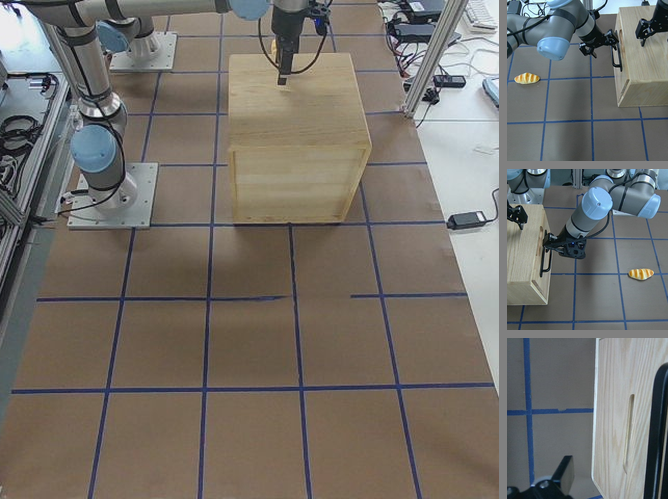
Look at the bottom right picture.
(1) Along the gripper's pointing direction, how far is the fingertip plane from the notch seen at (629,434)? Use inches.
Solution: 3.7 in.
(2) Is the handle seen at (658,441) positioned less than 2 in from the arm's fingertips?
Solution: Yes.
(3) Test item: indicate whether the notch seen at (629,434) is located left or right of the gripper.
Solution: Right.
